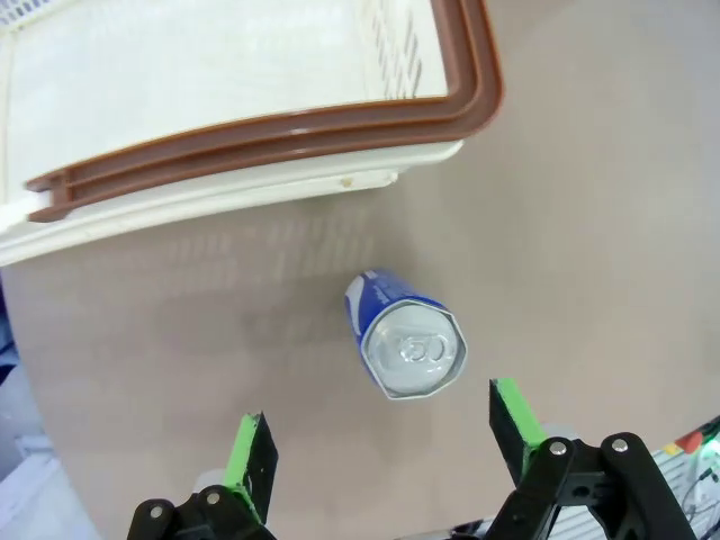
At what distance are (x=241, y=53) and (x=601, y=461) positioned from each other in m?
0.34

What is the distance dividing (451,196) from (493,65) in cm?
21.5

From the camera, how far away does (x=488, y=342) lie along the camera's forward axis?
33.9 centimetres

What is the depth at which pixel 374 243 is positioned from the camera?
0.32 m

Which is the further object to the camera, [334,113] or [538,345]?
[538,345]

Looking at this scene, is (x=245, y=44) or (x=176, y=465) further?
(x=176, y=465)

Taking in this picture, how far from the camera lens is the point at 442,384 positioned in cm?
19.9

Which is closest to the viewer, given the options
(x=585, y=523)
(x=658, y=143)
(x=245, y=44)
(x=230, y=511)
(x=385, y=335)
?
(x=230, y=511)

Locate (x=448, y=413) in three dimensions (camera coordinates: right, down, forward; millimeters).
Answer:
(72, 109, 348)

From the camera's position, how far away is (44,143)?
0.27 meters

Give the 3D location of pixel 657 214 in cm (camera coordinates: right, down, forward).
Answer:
(29.1, -7.8, 33.1)

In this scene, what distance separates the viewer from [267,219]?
309 millimetres

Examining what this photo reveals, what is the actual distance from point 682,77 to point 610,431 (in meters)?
0.41

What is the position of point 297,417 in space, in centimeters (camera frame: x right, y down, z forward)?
(-6.1, 11.0, 33.9)

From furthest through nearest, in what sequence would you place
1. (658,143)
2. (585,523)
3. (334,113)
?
(585,523) → (658,143) → (334,113)

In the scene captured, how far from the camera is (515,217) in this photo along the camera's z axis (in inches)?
12.69

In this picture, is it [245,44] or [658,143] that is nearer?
[245,44]

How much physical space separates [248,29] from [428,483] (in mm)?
433

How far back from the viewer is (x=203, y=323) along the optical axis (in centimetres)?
31.9

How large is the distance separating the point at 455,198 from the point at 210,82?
218 millimetres

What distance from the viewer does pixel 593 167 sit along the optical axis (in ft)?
1.05

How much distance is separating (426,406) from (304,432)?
11.0 cm

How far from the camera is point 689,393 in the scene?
1.226ft
